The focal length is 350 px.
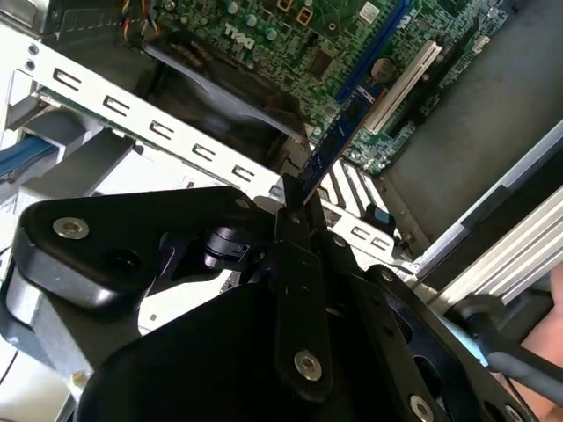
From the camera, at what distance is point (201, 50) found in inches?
8.72

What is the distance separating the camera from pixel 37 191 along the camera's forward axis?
0.709 feet

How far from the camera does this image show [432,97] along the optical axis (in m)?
0.315

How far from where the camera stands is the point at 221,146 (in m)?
0.170

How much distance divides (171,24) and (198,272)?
253 millimetres

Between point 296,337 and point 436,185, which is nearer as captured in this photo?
point 296,337

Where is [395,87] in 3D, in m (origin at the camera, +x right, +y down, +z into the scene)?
(0.100, -0.107, 0.303)

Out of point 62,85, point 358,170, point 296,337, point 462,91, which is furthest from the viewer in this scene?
point 358,170

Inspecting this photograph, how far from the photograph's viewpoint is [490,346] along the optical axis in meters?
0.445

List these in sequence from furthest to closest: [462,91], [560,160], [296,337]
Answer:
[462,91]
[560,160]
[296,337]

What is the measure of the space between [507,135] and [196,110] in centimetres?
20.6

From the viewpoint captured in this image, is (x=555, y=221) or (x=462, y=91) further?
(x=462, y=91)

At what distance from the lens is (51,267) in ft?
0.213

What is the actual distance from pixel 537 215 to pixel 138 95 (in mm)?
223

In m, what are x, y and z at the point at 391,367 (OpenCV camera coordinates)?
(0.022, 0.031, 0.069)

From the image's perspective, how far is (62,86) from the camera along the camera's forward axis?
15.4cm

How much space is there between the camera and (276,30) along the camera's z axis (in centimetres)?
28.4

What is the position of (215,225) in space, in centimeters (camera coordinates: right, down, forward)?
(-1.9, 0.4, 10.0)

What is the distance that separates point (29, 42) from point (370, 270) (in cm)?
16.5

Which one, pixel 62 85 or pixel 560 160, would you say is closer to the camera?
pixel 62 85

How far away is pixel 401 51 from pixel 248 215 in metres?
0.256

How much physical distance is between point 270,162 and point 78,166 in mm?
165

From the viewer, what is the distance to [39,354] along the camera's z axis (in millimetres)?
75
